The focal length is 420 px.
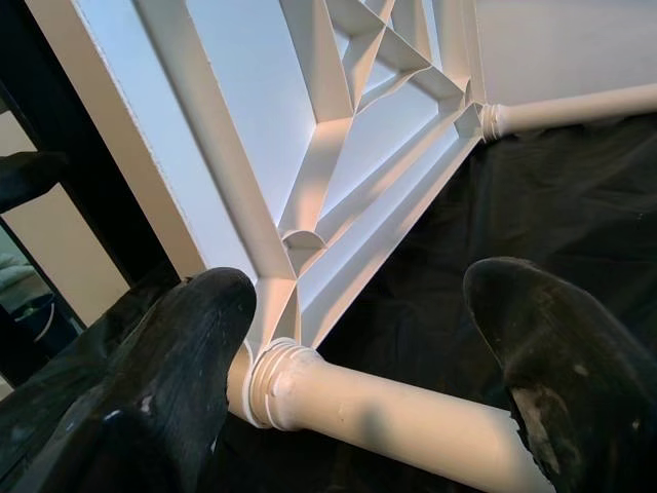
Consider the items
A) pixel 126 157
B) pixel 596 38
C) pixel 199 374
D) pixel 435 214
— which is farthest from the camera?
pixel 596 38

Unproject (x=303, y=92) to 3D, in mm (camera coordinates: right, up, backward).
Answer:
(-19, 114, -321)

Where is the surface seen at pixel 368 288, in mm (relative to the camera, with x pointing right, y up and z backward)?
(35, -42, -371)

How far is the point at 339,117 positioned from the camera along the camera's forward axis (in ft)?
1.075

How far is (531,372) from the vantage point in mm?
75

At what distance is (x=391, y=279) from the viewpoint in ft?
1.219

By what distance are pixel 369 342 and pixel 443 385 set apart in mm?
68

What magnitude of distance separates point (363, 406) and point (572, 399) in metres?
0.162

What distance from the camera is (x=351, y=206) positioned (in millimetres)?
357

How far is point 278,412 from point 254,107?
0.645ft

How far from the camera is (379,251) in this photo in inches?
14.92

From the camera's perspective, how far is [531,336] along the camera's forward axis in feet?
0.248

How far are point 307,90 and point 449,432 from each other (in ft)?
0.838

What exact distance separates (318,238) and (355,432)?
5.29 inches

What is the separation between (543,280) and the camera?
7.7 cm

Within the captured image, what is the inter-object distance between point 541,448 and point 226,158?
21.6 centimetres

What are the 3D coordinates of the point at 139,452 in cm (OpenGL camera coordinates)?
(-2.6, -2.9, -5.7)

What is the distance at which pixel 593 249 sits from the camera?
12.50 inches

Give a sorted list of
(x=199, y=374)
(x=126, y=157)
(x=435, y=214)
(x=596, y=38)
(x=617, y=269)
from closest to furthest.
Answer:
(x=199, y=374) → (x=126, y=157) → (x=617, y=269) → (x=435, y=214) → (x=596, y=38)

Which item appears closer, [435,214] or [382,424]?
[382,424]

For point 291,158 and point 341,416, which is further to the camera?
point 291,158

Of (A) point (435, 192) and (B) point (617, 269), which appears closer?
(B) point (617, 269)

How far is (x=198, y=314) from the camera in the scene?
73mm
